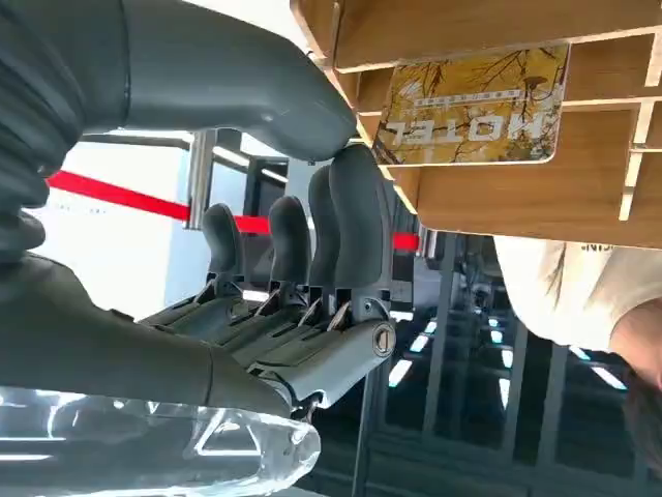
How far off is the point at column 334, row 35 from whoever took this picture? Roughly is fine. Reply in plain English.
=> Estimated at 6 inches.
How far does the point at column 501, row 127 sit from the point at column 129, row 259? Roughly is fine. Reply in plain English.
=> The distance is about 135 inches.
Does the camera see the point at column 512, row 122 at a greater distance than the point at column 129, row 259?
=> no
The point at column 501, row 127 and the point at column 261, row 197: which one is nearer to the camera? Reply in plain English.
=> The point at column 501, row 127 is nearer the lens.
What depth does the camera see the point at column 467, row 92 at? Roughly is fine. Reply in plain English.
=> The point at column 467, row 92 sits about 5 inches away.
